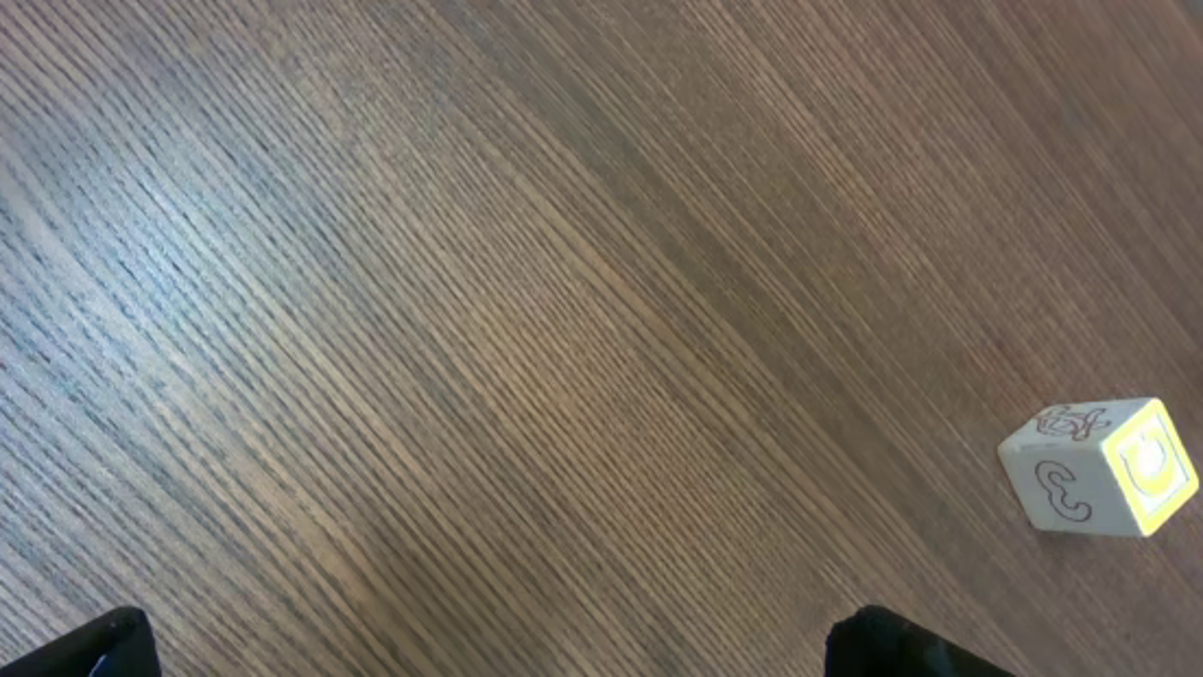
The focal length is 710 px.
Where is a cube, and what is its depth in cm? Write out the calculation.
Position in the image: (1099, 468)
Edge pixels: (1093, 402), (1103, 532)
Size in the image = √((1103 − 1093)² + (532 − 402)²) = 130 px
Physical size ≈ 3.9 cm
Distance = focal length × physical size / size in the image = 710 × 3.9 / 130 = 21.3 cm
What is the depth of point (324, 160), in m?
0.170
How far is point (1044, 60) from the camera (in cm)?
25.7
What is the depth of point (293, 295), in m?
0.163
